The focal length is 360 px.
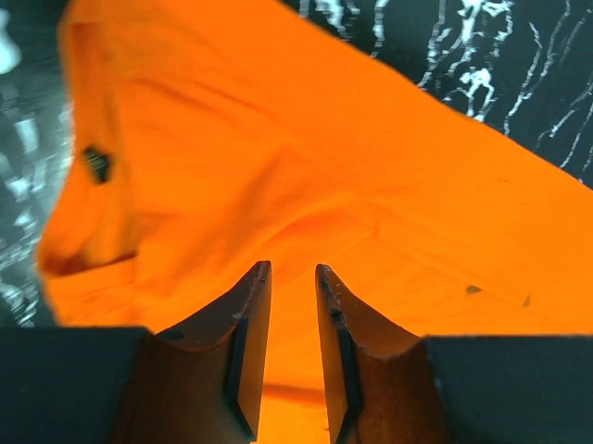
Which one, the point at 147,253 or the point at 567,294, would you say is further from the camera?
the point at 567,294

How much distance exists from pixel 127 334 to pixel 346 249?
0.248 meters

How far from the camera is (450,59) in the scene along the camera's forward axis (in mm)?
251

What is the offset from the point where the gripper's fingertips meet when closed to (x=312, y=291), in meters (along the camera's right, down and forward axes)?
(0.013, 0.033, 0.134)

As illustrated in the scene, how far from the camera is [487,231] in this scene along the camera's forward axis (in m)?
0.310

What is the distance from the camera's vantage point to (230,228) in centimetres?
24.4

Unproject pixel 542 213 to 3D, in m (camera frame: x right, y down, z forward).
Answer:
(0.219, -0.011, 0.320)

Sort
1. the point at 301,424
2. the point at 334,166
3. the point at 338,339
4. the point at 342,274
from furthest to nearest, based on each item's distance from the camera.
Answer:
1. the point at 301,424
2. the point at 342,274
3. the point at 334,166
4. the point at 338,339

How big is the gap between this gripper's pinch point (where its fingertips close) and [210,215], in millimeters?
107

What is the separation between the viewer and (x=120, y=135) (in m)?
0.204

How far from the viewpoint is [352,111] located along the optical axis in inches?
9.45

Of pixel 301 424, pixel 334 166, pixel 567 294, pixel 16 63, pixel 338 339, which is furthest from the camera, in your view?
pixel 567 294

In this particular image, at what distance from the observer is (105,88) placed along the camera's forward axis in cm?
19.2

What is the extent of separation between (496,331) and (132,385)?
40.1cm

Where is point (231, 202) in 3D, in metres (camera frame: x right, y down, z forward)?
(-0.044, -0.015, 0.239)

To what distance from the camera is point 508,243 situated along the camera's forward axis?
32.2 cm

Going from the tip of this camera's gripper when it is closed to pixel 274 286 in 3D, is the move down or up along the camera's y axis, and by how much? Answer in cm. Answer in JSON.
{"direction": "down", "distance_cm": 2.6}

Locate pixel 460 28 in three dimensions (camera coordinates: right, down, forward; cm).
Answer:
(11.2, -13.5, 24.5)

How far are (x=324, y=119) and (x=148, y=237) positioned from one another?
0.137m

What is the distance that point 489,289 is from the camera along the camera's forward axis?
13.21 inches

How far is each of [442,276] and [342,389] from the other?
27.3 cm

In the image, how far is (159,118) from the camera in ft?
0.674

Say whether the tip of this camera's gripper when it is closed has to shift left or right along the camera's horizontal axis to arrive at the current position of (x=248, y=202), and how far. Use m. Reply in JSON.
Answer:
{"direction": "left", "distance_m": 0.031}

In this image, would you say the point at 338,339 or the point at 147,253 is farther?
the point at 147,253

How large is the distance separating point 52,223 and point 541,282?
0.417 m

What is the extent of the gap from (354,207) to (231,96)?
0.116 m
